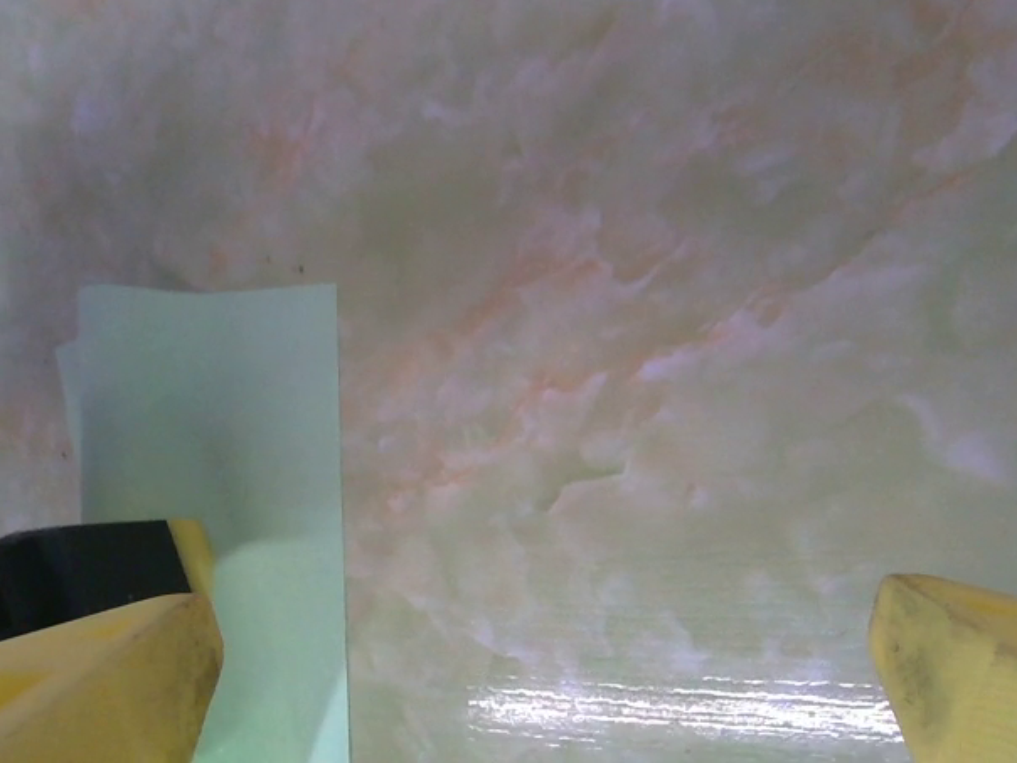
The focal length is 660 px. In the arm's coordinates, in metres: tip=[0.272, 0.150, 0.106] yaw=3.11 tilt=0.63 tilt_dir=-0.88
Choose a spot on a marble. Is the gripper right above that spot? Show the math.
Marble: at (687, 240)
Going straight down, the gripper lands at: (693, 497)
Gap right in the image: about 0.001 m
Gap up in the image: about 0.070 m
Image right, in the arm's axes = (cos(yaw), sin(yaw)) = (cos(3.11), sin(3.11)) = (-1.000, 0.032)
Image up, in the arm's axes = (-sin(yaw), cos(yaw)) = (-0.032, -1.000)
Move = gap right * image right + gap up * image up = 0.001 * (-1.000, 0.032) + 0.070 * (-0.032, -1.000) = (-0.003, -0.070) m
Target = tip + move = (0.272, 0.150) + (-0.003, -0.070) = (0.269, 0.080) m
Length of the move = sqrt((-0.003)^2 + (-0.070)^2) = 0.070 m
Lined up (within 0.02 m)? 0.070 >= 0.02, so no
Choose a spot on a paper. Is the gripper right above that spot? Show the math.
Paper: at (201, 393)
Going straight down, the gripper lands at: (693, 497)
Gap right in the image: about -0.189 m
Gap up in the image: about 0.030 m
Image right, in the arm's axes = (cos(yaw), sin(yaw)) = (cos(3.11), sin(3.11)) = (-1.000, 0.032)
Image up, in the arm's axes = (-sin(yaw), cos(yaw)) = (-0.032, -1.000)
Move = gap right * image right + gap up * image up = -0.189 * (-1.000, 0.032) + 0.030 * (-0.032, -1.000) = (0.188, -0.036) m
Target = tip + move = (0.272, 0.150) + (0.188, -0.036) = (0.460, 0.114) m
Length of the move = sqrt(0.188^2 + (-0.036)^2) = 0.191 m
Lined up (within 0.02 m)? 0.191 >= 0.02, so no
